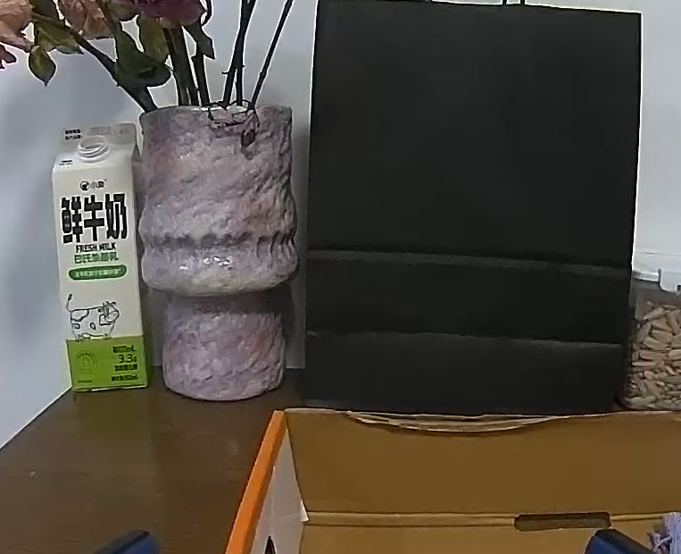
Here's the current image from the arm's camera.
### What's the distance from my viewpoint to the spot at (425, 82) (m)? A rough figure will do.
0.49 meters.

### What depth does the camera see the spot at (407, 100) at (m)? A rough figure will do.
0.50 meters.

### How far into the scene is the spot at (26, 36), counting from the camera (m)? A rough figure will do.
0.45 meters.

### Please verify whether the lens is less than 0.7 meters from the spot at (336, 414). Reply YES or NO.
YES.

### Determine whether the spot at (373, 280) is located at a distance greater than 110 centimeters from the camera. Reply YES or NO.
NO.

